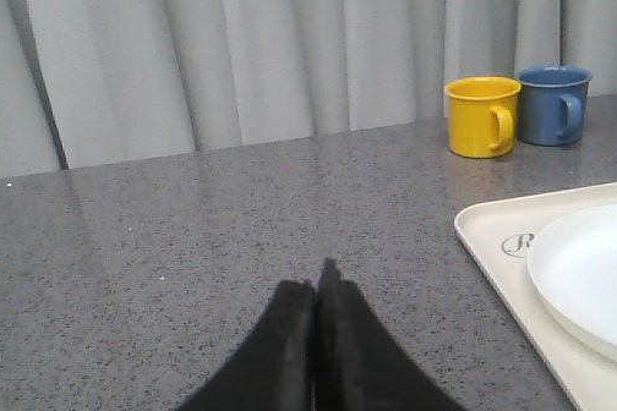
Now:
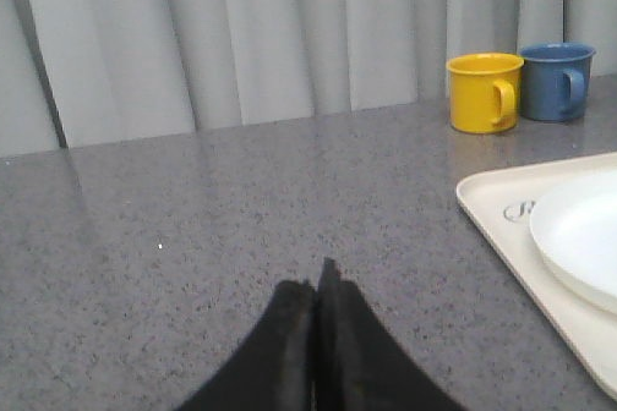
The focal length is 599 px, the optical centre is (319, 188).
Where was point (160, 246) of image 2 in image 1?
[162, 278]
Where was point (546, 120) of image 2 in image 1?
[544, 144]
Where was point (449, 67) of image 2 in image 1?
[448, 91]
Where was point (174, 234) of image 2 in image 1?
[175, 264]
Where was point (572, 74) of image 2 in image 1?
[569, 99]
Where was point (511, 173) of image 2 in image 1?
[509, 203]
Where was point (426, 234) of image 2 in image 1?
[426, 268]
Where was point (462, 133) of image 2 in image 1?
[460, 158]
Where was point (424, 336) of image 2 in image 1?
hidden
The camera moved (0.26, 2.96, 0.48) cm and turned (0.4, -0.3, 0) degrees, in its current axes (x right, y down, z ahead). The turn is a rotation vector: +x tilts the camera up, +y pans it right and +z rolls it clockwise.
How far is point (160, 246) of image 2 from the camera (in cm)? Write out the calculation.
Match in image 1: (162, 278)
Lens distortion: small
Corrected for the turn = (162, 278) rotated by (-0.4, 0.3, 0) degrees = (165, 282)
Shift in y = 282 - 246 = 36 px
Pixels from centre = 282 - 188 = 94 px
Depth = (focal length * move down - pixels from centre * move ahead) / shift = (599 * 2.96 - 94 * 0.48) / 36 = (1773.04 - 45.12) / 36 = 1727.92 / 36 = 48.0 cm
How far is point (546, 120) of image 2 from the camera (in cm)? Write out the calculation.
Match in image 1: (544, 144)
Lens distortion: small
Corrected for the turn = (544, 144) rotated by (-0.4, 0.3, 0) degrees = (547, 148)
Shift in y = 148 - 120 = 28 px
Pixels from centre = 148 - 188 = -40 px
Depth = (focal length * move down - pixels from centre * move ahead) / shift = (599 * 2.96 - (-40) * 0.48) / 28 = (1773.04 - (-19.2)) / 28 = 1792.24 / 28 = 64.0 cm
